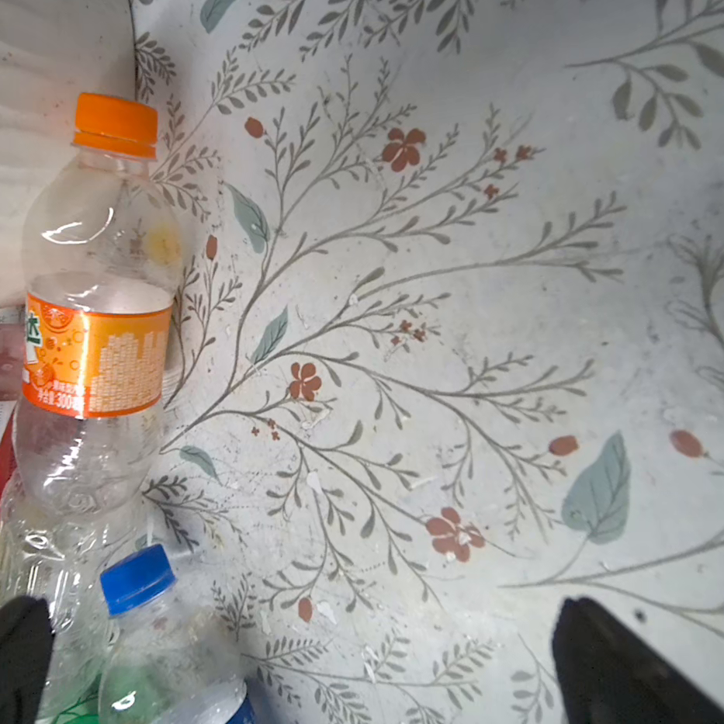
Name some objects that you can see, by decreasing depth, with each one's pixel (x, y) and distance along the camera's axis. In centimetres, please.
1. clear bottle blue cap: [136, 580]; 22.9 cm
2. clear bottle orange cap: [108, 123]; 19.1 cm

